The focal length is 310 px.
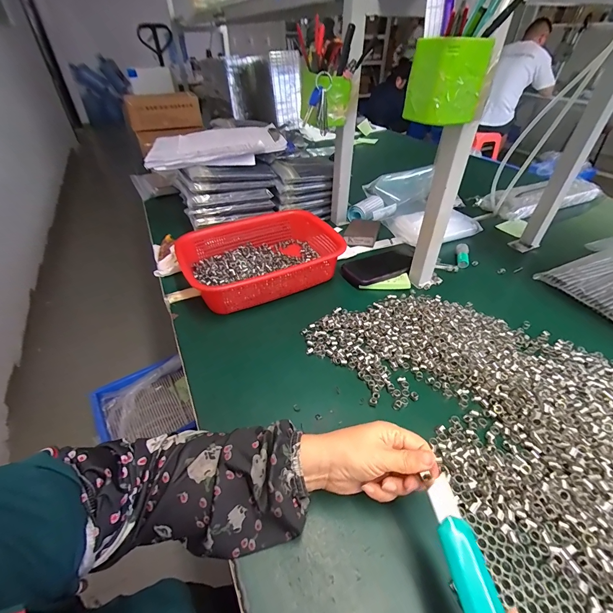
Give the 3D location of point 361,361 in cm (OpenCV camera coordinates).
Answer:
(7.9, 7.9, 45.6)

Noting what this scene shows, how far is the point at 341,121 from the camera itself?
0.648 metres

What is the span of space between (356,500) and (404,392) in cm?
15.0

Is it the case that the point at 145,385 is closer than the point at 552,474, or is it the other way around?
the point at 552,474

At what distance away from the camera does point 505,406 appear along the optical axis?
396mm

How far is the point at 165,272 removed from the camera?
2.109 ft

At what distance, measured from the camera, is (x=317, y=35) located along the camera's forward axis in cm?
56.3

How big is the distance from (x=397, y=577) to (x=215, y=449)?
0.198 metres

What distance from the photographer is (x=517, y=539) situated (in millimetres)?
293

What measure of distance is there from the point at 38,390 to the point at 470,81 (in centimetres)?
216.5

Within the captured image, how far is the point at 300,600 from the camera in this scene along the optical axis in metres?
0.266

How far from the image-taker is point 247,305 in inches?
21.29

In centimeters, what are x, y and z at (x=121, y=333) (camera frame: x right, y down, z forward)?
(-112.8, 16.3, 192.1)

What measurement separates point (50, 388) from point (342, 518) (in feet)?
6.459

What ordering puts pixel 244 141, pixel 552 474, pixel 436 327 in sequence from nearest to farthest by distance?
1. pixel 552 474
2. pixel 436 327
3. pixel 244 141

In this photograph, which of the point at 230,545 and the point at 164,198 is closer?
the point at 230,545

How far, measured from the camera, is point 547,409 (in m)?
0.377

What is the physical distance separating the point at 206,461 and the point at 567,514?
1.152 feet

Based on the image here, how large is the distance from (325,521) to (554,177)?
0.751 m

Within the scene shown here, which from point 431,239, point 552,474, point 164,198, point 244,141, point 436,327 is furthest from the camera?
point 164,198

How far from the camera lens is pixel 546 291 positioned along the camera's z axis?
0.609 metres

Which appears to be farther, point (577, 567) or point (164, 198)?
point (164, 198)

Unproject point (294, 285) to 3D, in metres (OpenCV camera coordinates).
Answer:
(-0.022, -0.038, 0.563)
